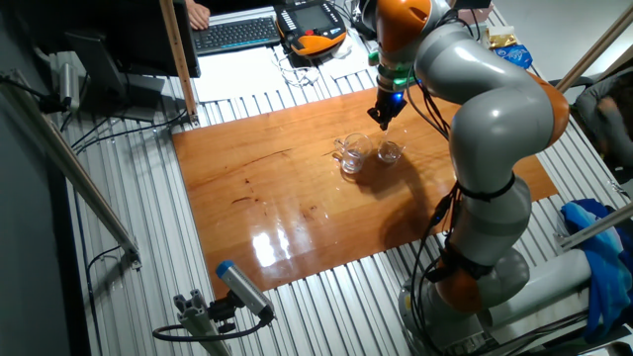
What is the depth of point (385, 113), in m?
1.28
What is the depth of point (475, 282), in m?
0.93
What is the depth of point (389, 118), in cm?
131.7
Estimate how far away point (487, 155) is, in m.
0.77
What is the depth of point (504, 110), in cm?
75.8
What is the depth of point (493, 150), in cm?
76.5
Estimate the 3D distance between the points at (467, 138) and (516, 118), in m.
0.09
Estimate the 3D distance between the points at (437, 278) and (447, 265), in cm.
4.3
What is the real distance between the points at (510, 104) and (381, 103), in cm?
51.0
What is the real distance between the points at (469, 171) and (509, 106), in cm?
13.1
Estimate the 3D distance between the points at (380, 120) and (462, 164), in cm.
50.8
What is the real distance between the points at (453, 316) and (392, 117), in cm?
58.6
